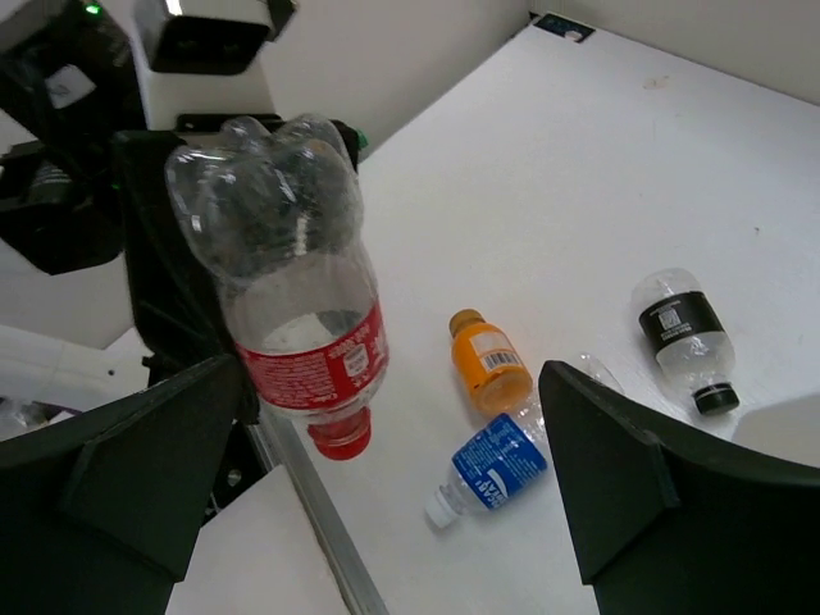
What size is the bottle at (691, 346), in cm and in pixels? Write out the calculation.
Actual size ≈ 13.8 cm
Opposite edges: (655, 273), (724, 412)
Size in the image = sqrt((724 - 655)^2 + (412 - 273)^2) = 155 px
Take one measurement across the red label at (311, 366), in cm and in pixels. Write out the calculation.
Actual size ≈ 5.3 cm
Opposite edges: (255, 384), (386, 344)
Size in the image = sqrt((386 - 255)^2 + (384 - 344)^2) = 137 px
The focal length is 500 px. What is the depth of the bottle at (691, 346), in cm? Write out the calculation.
Depth = focal length * actual size / size in the image = 500 * 13.8 / 155 = 44.5 cm
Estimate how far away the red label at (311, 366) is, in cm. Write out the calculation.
Depth = focal length * actual size / size in the image = 500 * 5.3 / 137 = 19.3 cm
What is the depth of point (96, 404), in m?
0.503
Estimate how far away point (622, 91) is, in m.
0.686
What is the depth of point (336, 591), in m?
0.500
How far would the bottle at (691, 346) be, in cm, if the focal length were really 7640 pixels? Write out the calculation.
Depth = focal length * actual size / size in the image = 7640 * 13.8 / 155 = 680.2 cm
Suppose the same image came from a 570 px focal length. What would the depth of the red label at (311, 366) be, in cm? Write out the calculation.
Depth = focal length * actual size / size in the image = 570 * 5.3 / 137 = 22.1 cm
